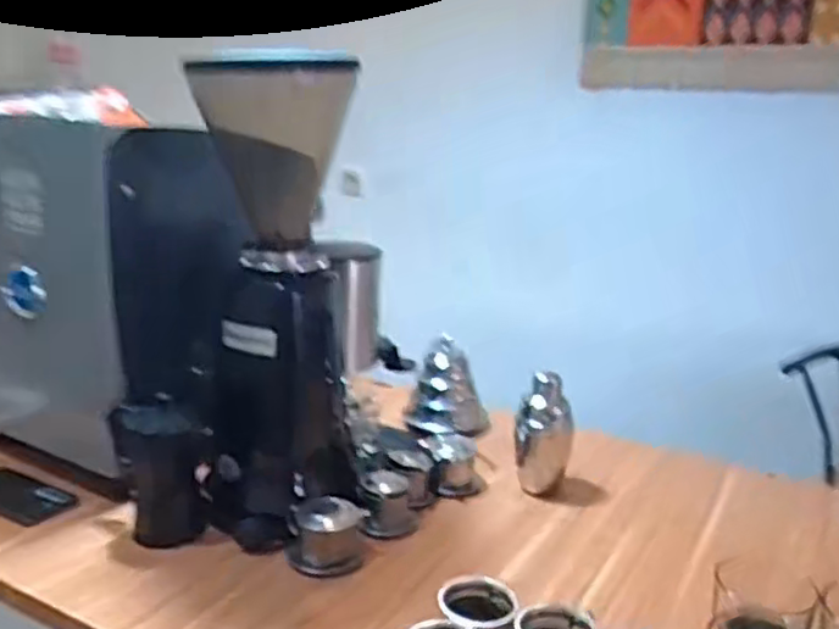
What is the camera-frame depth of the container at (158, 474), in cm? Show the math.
Opposite edges: (151, 404), (178, 546)
True size across the view: about 18.2 cm
Size in pixels = sqrt((178 - 151)^2 + (546 - 404)^2) = 145 px
Focal length: about 790 px
Depth = focal length * true size / size in pixels = 790 * 18.2 / 145 = 99.2 cm
